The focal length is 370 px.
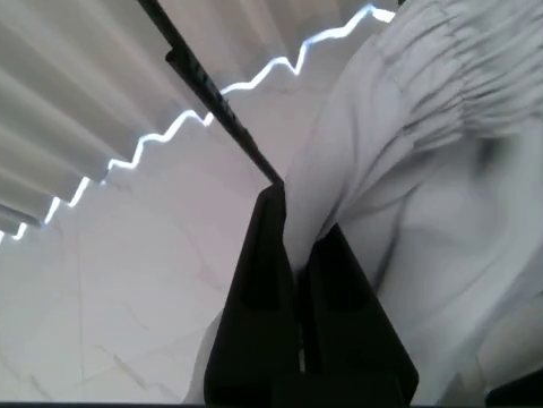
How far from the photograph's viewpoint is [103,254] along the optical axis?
143.1cm

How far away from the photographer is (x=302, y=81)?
1411 millimetres

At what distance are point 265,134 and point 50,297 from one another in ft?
3.564

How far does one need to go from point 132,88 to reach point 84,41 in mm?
239

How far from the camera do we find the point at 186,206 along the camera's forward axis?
1373 mm

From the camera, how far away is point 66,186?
156.3 centimetres

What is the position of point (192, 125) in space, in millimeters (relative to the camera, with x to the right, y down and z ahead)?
(-328, -327, 1515)

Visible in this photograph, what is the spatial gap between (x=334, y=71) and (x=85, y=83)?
2.938ft

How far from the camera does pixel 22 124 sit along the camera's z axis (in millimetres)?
1257

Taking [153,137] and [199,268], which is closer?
[199,268]

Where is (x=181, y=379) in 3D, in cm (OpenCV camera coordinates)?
(-27.6, 53.7, 110.7)

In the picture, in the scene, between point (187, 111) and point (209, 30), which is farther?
point (187, 111)

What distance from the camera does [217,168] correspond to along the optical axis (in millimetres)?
1389

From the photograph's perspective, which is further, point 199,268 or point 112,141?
point 112,141

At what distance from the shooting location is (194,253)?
1.286 m

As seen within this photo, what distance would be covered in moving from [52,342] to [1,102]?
88.8 cm

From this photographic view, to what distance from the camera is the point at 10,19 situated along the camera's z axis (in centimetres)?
101.1

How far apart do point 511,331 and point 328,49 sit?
1.107 metres

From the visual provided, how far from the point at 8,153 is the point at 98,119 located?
35.3cm

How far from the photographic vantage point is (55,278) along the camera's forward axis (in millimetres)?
1470

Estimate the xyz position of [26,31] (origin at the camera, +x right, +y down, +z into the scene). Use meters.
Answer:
(-0.730, -0.515, 1.051)
